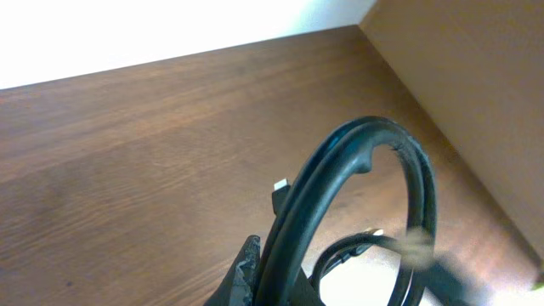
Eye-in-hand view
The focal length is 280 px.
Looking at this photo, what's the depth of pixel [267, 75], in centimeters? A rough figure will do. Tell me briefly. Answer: The z-distance from the camera to pixel [267, 75] is 62cm.
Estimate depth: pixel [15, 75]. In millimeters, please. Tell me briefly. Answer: The distance from the camera to pixel [15, 75] is 404mm.
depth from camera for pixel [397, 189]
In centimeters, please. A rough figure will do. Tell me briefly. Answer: Pixel [397, 189] lies at roughly 61cm from the camera.
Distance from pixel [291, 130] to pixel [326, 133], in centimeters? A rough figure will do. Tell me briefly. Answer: Pixel [326, 133] and pixel [291, 130] sit about 8cm from each other.
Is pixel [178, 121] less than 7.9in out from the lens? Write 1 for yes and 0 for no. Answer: 0
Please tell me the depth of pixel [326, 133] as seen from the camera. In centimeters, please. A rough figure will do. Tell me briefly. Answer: The distance between the lens and pixel [326, 133] is 60cm.
